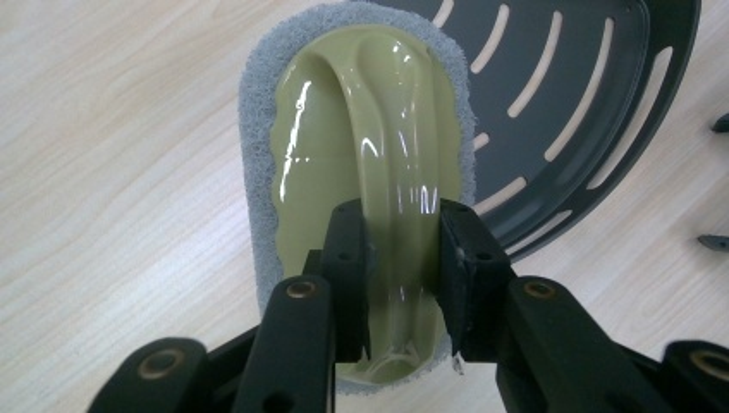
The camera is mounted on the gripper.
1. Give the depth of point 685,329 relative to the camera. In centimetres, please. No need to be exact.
27 cm
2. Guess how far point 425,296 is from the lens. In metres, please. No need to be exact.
0.10 m
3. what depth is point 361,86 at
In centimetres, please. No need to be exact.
9 cm
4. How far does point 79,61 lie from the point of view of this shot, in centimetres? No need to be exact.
23 cm
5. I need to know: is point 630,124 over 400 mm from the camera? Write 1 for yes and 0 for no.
0
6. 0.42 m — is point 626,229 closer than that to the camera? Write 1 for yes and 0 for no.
1
